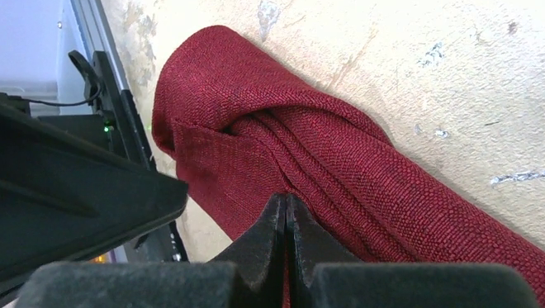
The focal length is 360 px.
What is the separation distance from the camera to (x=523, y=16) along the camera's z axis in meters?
0.084

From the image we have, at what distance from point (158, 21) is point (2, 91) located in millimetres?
486

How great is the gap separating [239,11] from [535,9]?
0.436ft

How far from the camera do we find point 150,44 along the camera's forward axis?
28.4 cm

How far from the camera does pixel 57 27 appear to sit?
556 mm

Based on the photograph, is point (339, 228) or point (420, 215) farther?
point (339, 228)

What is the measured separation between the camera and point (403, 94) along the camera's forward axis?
113mm

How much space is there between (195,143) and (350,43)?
84mm

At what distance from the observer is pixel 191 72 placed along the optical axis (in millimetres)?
161

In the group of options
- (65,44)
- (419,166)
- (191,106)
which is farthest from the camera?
(65,44)

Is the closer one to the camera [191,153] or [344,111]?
[344,111]

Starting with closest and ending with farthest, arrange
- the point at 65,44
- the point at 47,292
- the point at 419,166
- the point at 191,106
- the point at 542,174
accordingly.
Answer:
1. the point at 47,292
2. the point at 542,174
3. the point at 419,166
4. the point at 191,106
5. the point at 65,44

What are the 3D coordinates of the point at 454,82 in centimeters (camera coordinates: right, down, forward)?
(5.2, -2.0, 9.9)

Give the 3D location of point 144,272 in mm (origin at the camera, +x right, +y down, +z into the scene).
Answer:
(-12, 11, 34)

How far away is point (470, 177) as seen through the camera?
0.321 ft

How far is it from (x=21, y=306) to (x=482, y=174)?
102mm

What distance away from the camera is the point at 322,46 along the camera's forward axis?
13.9cm

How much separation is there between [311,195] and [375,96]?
0.042 metres

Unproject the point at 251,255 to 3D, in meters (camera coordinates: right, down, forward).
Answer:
(-0.005, 0.023, 0.082)

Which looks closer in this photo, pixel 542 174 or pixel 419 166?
pixel 542 174

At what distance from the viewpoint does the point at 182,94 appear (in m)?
0.165

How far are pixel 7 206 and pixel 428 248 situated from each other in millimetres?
133

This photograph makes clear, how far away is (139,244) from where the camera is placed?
339 mm
